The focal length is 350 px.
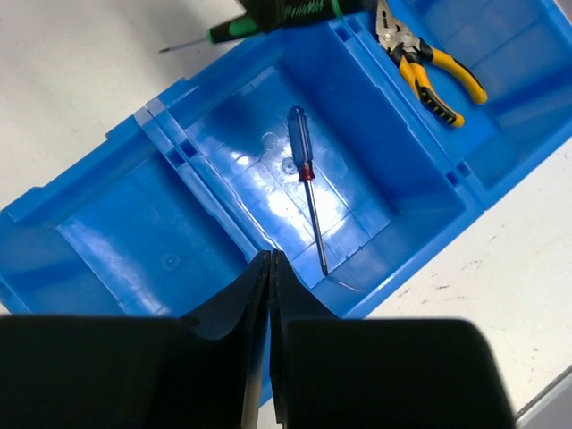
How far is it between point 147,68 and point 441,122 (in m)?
0.311

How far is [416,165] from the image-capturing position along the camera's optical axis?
0.285m

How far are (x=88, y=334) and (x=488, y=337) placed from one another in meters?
0.440

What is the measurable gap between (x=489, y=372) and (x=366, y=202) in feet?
1.124

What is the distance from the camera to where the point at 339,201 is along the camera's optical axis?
1.192 ft

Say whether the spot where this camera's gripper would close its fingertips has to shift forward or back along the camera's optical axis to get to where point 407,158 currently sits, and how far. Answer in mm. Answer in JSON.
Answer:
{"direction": "forward", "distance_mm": 138}

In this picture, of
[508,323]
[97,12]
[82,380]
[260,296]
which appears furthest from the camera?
[508,323]

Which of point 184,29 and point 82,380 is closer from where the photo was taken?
point 82,380

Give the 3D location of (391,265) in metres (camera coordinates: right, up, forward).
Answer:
(0.081, -0.035, 0.269)

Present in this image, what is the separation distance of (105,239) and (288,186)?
18.7cm

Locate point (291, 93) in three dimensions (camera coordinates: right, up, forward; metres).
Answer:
(0.006, 0.130, 0.360)

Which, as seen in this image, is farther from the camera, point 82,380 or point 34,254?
point 34,254

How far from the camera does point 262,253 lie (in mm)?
141

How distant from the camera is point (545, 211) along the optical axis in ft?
1.284

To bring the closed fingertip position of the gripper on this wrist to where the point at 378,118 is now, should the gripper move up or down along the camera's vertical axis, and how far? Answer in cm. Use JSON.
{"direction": "up", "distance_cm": 9.9}

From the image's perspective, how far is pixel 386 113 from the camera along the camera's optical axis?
271 millimetres

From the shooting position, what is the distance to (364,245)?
0.364 meters

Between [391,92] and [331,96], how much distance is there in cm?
8.1

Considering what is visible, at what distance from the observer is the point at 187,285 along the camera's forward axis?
0.345m

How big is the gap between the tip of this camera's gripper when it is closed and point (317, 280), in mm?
218

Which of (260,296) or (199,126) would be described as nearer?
(260,296)

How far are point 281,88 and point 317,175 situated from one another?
0.317 ft

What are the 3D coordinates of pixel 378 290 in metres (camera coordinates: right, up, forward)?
(0.067, -0.052, 0.254)

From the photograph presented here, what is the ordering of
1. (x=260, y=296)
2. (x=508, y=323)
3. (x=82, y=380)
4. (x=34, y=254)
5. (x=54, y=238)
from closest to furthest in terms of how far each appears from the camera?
1. (x=82, y=380)
2. (x=260, y=296)
3. (x=34, y=254)
4. (x=54, y=238)
5. (x=508, y=323)

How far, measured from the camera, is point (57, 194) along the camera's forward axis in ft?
0.942

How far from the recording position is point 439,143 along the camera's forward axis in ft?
0.858

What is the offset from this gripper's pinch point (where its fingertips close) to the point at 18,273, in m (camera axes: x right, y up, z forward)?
(-0.181, -0.021, 0.092)
